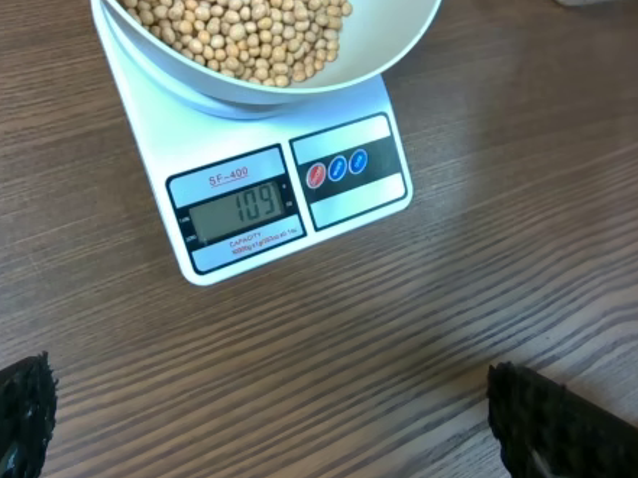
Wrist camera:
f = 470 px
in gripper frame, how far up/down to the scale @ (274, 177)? 23 mm down
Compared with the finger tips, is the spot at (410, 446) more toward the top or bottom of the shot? bottom
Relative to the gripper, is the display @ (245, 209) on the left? yep
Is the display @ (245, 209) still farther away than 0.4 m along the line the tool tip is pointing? nope
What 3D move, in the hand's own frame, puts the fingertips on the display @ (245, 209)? 21 mm left, 37 mm down, 165 mm forward
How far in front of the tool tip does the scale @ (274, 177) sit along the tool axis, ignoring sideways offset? around 177 mm
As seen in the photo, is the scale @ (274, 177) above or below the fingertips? above
